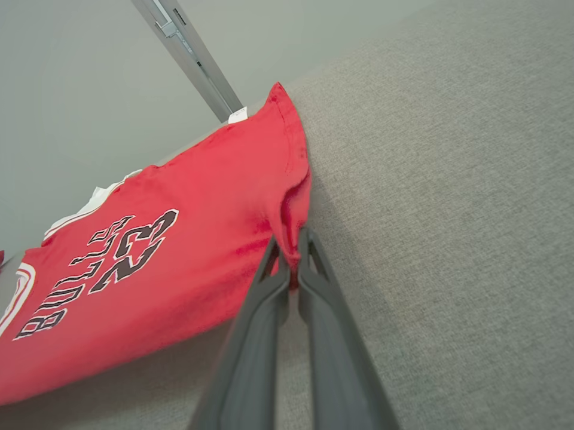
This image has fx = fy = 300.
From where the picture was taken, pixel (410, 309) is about 15.5 cm away.
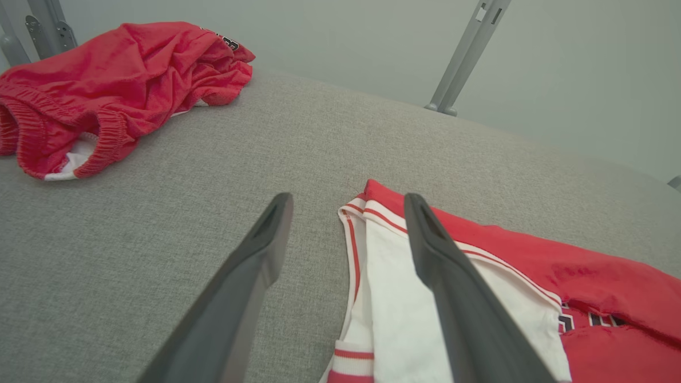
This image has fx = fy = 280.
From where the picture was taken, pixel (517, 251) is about 23.2 cm away.
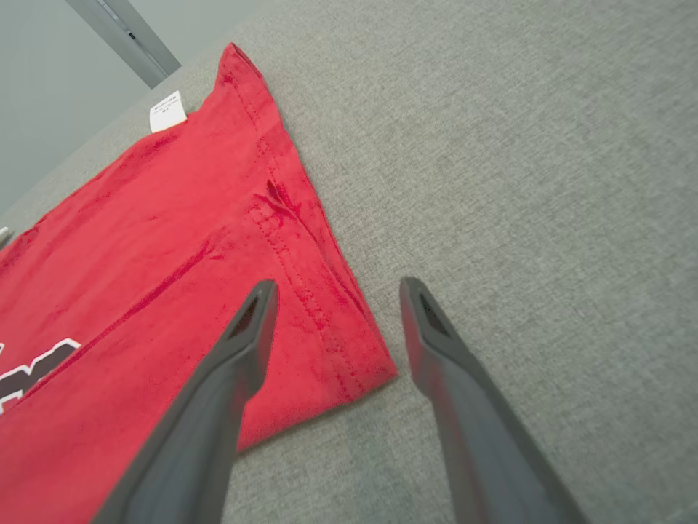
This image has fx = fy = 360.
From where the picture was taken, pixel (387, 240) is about 14.2 cm away.
